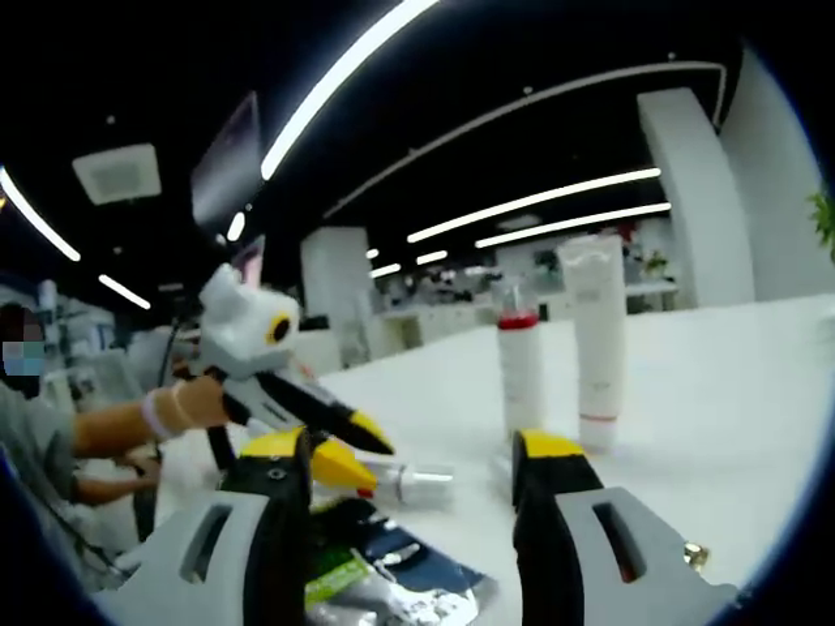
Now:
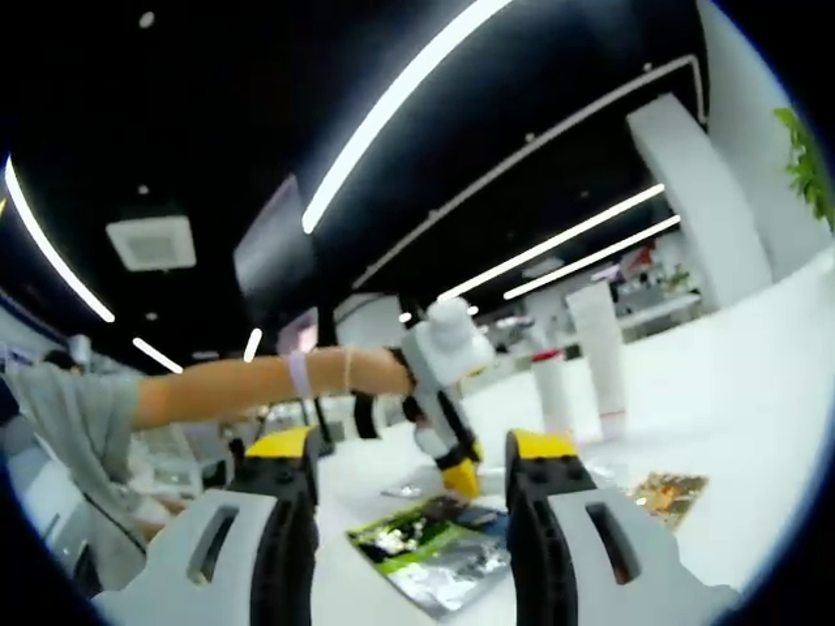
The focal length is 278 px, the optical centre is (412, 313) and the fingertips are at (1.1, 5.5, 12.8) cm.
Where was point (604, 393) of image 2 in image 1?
[595, 384]
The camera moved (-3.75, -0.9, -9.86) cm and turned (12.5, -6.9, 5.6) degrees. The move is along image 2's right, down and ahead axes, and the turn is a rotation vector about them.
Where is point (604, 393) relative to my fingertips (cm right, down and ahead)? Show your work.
In image 1: (595, 384)
Lens distortion: too large to triangulate
Estimated depth: about 25.6 cm
Right of the camera: about 22.2 cm
Down from the camera: about 9.3 cm
Offset = (right, down, depth) - fingertips = (22.2, 9.3, 25.6) - (1.1, 5.5, 12.8) = (21.1, 3.8, 12.8) cm
Between the fingers? no
